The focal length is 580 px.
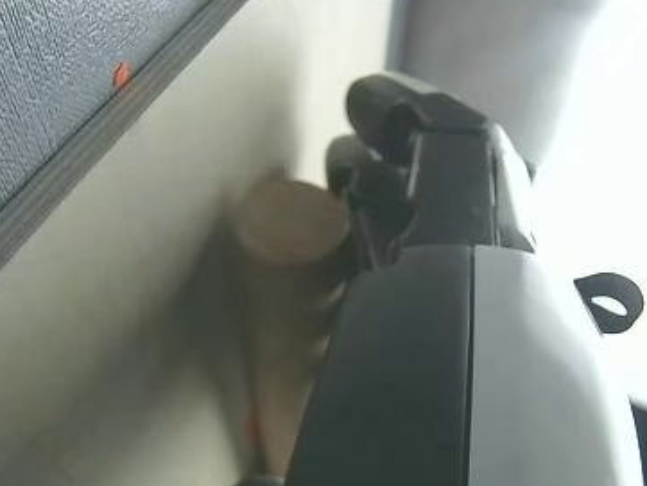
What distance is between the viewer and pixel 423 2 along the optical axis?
33.9cm

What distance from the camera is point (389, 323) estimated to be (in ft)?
0.233

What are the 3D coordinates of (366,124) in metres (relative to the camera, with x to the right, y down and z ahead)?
(0.009, -0.025, 0.127)

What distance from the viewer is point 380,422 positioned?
62mm

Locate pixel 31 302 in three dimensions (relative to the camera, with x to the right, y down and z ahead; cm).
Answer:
(-4.0, 0.8, 8.1)

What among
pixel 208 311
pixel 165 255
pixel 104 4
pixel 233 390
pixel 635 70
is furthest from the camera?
pixel 635 70

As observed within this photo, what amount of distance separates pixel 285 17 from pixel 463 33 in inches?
9.03

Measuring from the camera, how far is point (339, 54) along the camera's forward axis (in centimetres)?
19.4

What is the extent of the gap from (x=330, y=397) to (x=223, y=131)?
0.076 meters

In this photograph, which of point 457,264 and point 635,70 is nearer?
point 457,264

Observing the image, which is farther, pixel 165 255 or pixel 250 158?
pixel 250 158

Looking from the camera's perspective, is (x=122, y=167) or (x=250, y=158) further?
(x=250, y=158)

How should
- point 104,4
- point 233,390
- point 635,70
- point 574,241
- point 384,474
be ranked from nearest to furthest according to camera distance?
point 384,474 → point 104,4 → point 233,390 → point 635,70 → point 574,241

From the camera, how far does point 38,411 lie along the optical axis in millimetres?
88

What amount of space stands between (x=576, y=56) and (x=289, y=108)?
243 millimetres

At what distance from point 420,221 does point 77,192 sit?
5.0 centimetres

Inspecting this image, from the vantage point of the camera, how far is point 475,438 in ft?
0.192

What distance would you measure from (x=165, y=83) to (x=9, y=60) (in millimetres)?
29

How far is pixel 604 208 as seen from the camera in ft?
1.330

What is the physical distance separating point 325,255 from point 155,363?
0.042 metres

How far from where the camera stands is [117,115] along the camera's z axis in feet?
0.313

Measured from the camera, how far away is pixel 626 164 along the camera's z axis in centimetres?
37.7

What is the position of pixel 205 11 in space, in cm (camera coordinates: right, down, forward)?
(-2.2, -4.4, 11.7)
